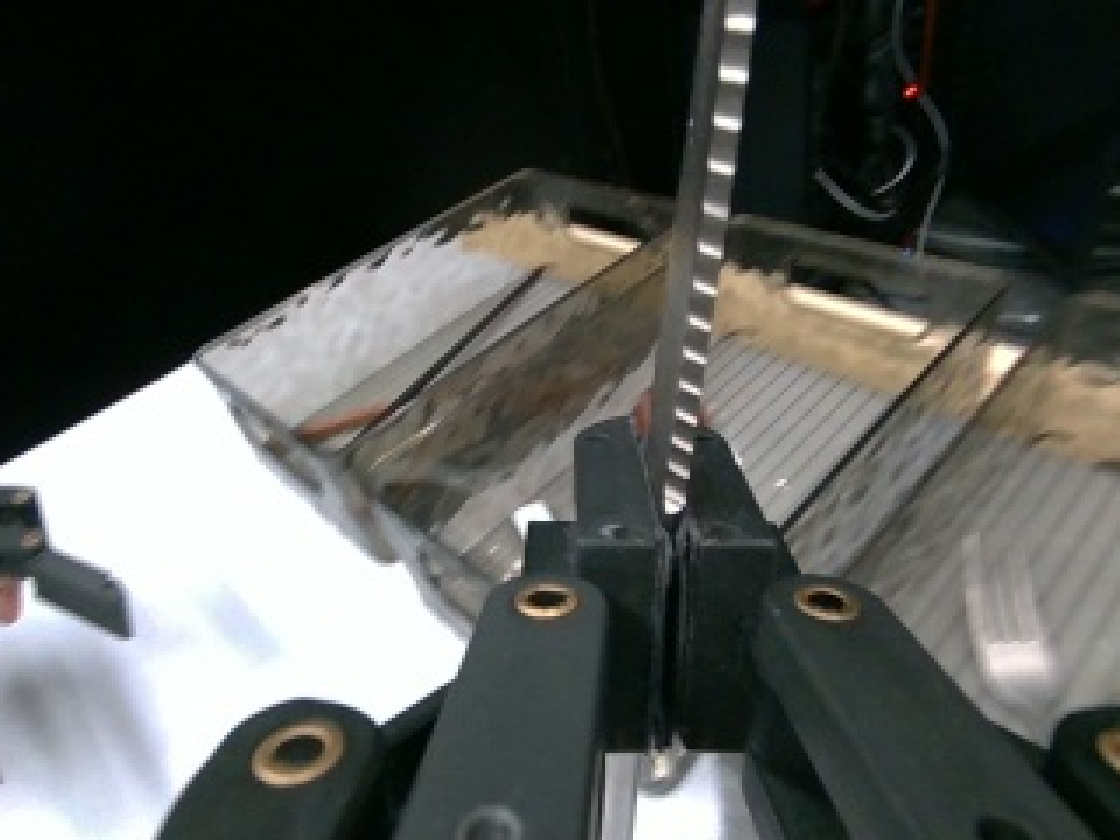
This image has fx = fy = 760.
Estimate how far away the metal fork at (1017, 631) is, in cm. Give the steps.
Physical size ≈ 2.8 cm
Endpoints: (973, 645), (1043, 624)
Size in pixels = √((1043 − 973)² + (645 − 624)²) = 73 px
Depth = focal length × physical size ÷ size in pixels = 760 × 2.8 ÷ 73 = 29.2 cm
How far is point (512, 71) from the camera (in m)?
1.30
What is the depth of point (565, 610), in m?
0.07
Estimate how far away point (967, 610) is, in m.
0.30
